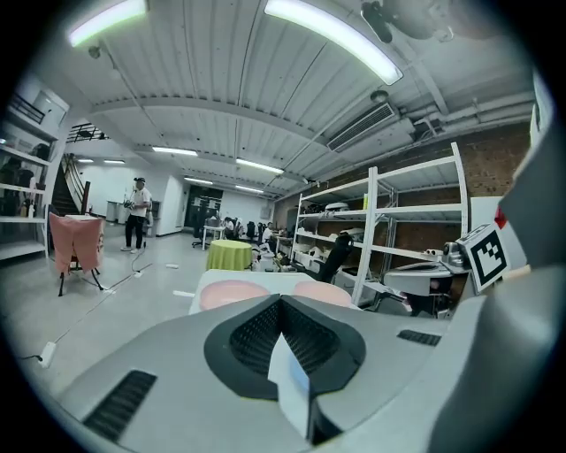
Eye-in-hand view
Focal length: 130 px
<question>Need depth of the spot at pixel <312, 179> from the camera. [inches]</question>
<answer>Close to 172.2in.</answer>
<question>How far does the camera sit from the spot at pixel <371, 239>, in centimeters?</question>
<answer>140.2cm.</answer>
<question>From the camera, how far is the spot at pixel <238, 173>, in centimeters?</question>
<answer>That's 490.6cm.</answer>
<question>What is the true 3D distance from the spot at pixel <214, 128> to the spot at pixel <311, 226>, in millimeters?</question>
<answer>3377mm or so.</answer>
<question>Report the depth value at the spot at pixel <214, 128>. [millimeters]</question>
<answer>The spot at pixel <214, 128> sits about 2308mm away.</answer>
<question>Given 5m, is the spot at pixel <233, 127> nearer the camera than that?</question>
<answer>yes</answer>
